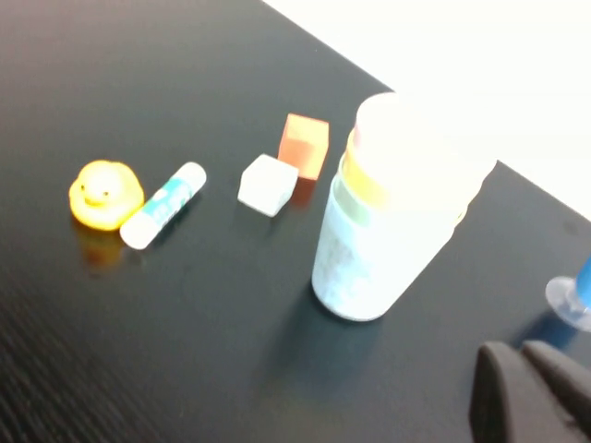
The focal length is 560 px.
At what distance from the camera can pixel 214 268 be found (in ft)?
1.232

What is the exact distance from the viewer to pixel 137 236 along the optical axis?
0.365 m

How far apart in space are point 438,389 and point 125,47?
0.409m

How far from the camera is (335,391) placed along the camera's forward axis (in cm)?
32.8

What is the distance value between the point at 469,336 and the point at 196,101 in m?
0.303

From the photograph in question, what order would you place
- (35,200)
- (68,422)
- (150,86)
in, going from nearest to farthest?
1. (68,422)
2. (35,200)
3. (150,86)

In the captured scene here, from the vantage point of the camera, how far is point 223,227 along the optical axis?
0.405 metres

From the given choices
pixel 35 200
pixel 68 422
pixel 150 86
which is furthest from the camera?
pixel 150 86

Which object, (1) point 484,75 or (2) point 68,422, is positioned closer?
(2) point 68,422

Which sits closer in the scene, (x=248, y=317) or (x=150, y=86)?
(x=248, y=317)

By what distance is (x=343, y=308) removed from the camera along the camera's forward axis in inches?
14.20

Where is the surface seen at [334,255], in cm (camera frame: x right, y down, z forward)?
(2.8, 1.6, 33.2)

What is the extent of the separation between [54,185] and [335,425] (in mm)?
247

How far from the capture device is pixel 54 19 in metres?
0.534

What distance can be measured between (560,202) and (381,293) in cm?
28.8

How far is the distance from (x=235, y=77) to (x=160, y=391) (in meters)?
0.336

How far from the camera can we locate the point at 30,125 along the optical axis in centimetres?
42.6

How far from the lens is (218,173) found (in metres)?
0.443

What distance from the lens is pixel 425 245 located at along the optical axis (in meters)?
0.303

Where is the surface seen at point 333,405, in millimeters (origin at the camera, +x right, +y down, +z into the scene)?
(26, 102, 322)

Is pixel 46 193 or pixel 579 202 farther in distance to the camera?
pixel 579 202

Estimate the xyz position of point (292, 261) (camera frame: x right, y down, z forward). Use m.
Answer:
(0.003, 0.024, 0.396)

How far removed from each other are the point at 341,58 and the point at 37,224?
1.343 feet
